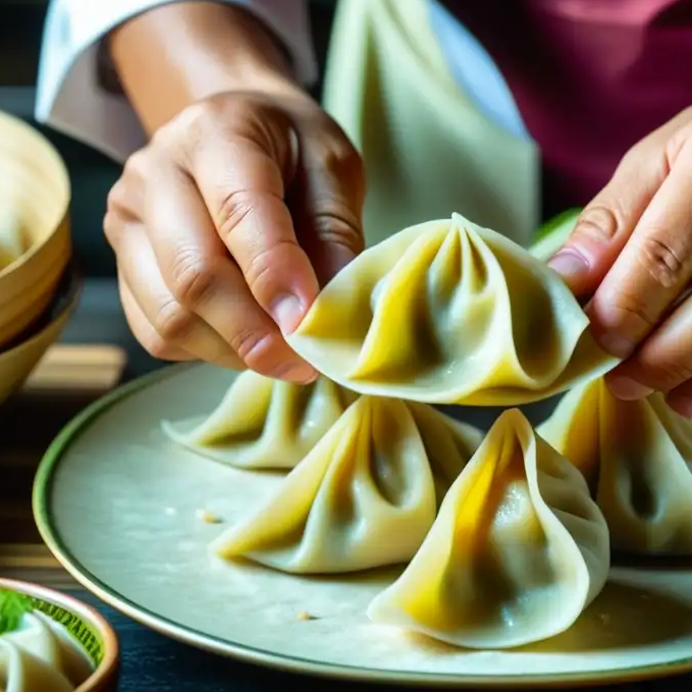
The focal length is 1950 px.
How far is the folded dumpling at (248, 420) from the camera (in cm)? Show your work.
Edges: (162, 424), (327, 431)
True span ≈ 5.4 cm
Span in the image = √((327 - 162)² + (431 - 424)²) = 165 px
Distance from the camera = focal length × true span / span in the image = 1950 × 5.4 / 165 = 63.8 cm
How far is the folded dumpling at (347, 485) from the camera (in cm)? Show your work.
Edges: (213, 549), (482, 435)
True span ≈ 8.7 cm
Span in the image = √((482 - 213)² + (549 - 435)²) = 292 px
Distance from the camera = focal length × true span / span in the image = 1950 × 8.7 / 292 = 58.1 cm
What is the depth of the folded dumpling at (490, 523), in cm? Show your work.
Edges: (519, 411), (376, 622)
True span ≈ 7.1 cm
Span in the image = √((519 - 376)² + (622 - 411)²) = 255 px
Distance from the camera = focal length × true span / span in the image = 1950 × 7.1 / 255 = 54.3 cm
